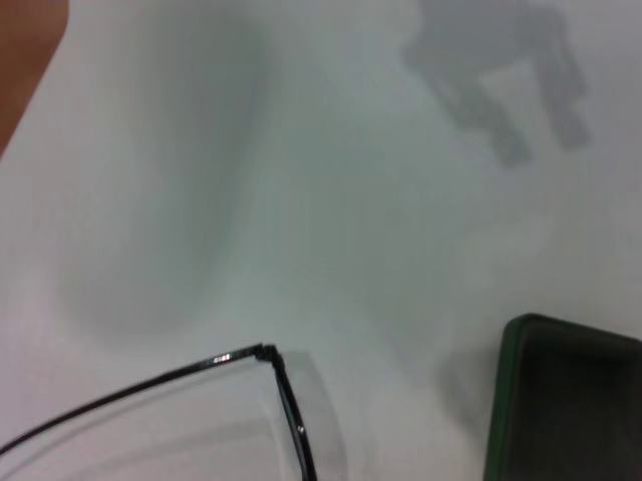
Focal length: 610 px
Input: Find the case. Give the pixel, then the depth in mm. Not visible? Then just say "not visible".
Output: (562, 402), 286 mm
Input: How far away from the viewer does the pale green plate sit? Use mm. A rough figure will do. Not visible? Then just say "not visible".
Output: not visible
